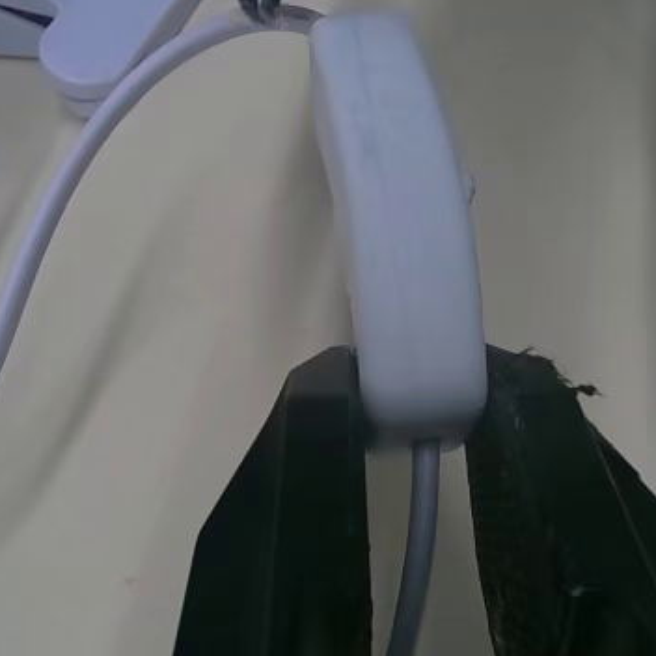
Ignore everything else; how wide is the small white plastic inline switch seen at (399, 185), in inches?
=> About 0.5 in, judging by the image.
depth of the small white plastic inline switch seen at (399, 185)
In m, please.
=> The small white plastic inline switch seen at (399, 185) sits about 0.079 m away.
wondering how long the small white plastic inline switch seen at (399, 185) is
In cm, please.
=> About 5.2 cm, I think.
